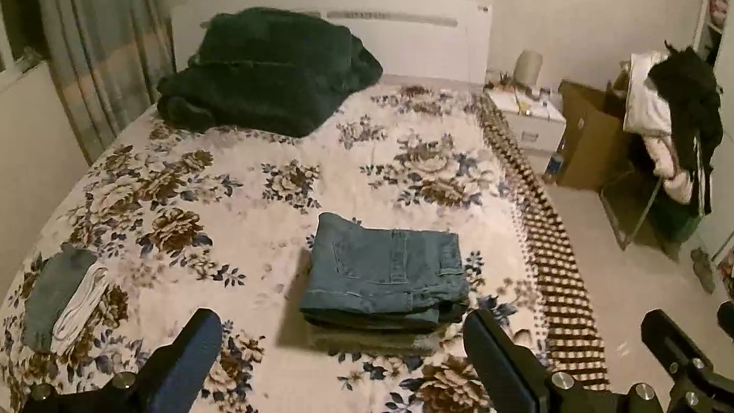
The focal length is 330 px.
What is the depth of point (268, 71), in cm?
118.2
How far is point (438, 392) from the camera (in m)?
0.535
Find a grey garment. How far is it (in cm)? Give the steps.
Pixel: (369, 280)
Edges: (312, 266), (468, 292)
Size in pixels = sqrt((468 - 312)**2 + (292 - 266)**2) = 158 px
True size ~ 26.9 cm
Distance = focal length * true size / size in pixels = 330 * 26.9 / 158 = 56.2 cm
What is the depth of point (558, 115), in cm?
144.3
